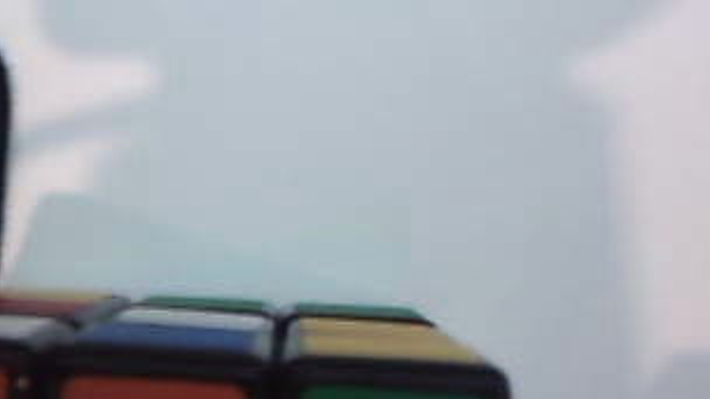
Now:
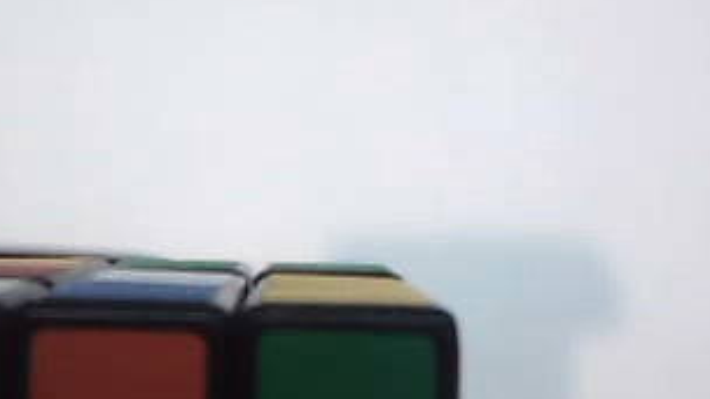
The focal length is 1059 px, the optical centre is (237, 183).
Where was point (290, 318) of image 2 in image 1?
on the gripper
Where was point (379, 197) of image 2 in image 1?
out of view
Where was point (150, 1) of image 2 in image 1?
out of view
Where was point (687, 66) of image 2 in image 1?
out of view
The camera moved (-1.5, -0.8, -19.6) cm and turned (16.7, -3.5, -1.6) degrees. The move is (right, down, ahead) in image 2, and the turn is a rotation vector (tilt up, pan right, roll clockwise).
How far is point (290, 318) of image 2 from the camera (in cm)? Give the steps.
Same point in image 1: it moves with the camera, so can't triangulate
Depth ≈ 8.8 cm
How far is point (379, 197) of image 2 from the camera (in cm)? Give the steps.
Same point in image 1: out of view, so can't triangulate
Depth ≈ 34.4 cm
